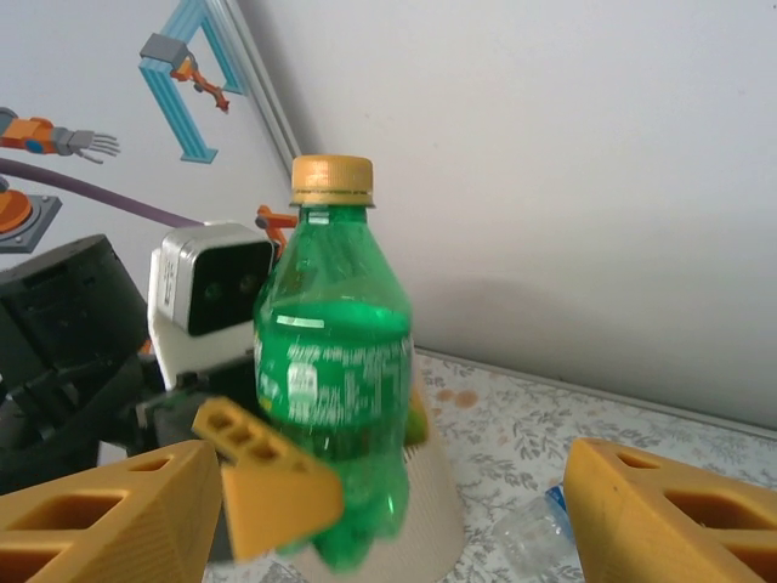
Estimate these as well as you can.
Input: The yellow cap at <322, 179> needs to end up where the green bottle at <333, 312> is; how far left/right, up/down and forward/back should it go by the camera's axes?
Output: Right by 0 inches, down by 2 inches and back by 0 inches.
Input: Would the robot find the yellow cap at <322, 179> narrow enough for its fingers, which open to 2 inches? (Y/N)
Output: Y.
